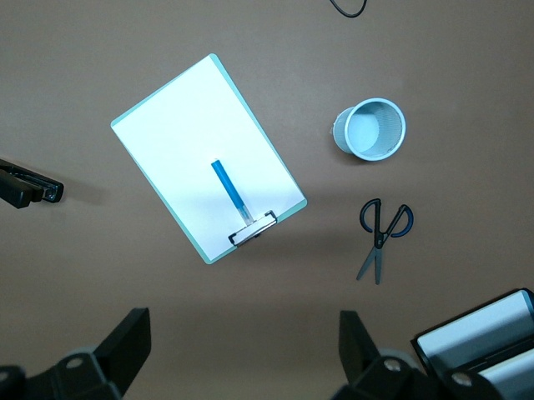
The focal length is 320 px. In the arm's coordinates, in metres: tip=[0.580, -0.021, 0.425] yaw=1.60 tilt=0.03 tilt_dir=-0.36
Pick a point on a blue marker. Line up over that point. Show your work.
Blue marker: at (236, 199)
Spot straight below the gripper: (263, 200)
Gap right in the image: about -0.048 m
Gap up in the image: about 0.004 m
Image right, in the arm's axes = (cos(yaw), sin(yaw)) = (cos(1.60), sin(1.60)) = (-0.029, 1.000)
Image up, in the arm's axes = (-sin(yaw), cos(yaw)) = (-1.000, -0.029)
Move = gap right * image right + gap up * image up = -0.048 * (-0.029, 1.000) + 0.004 * (-1.000, -0.029) = (-0.003, -0.048) m
New position = tip + move = (0.580, -0.021) + (-0.003, -0.048) = (0.577, -0.069) m
Distance to move = sqrt((-0.003)^2 + (-0.048)^2) = 0.048 m
Lined up to begin with (within 0.02 m)? 0.048 >= 0.02, so no
